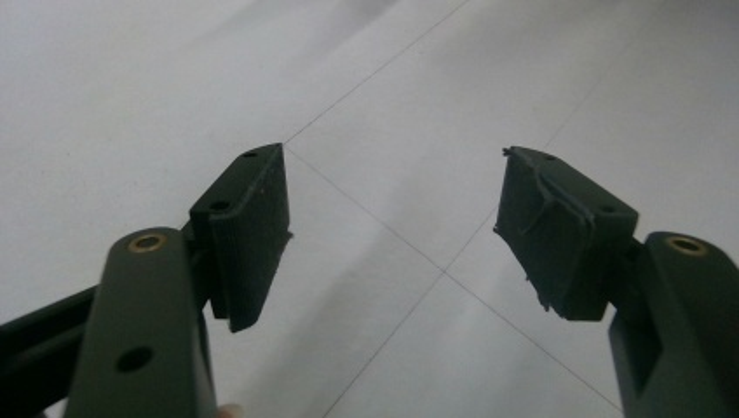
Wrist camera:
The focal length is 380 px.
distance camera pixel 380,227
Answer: approximately 15.6 cm
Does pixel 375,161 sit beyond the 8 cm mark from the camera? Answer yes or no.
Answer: yes
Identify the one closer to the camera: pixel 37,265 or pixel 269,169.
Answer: pixel 269,169
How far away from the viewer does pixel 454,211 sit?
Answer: approximately 16.0 cm
